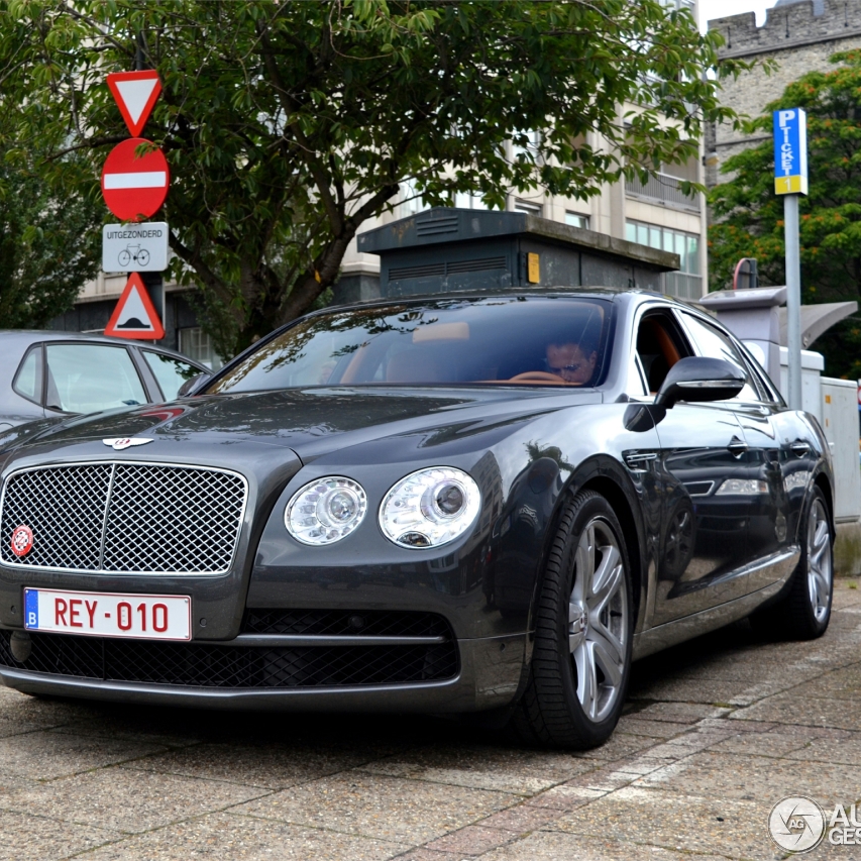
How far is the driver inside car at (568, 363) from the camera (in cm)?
502.0
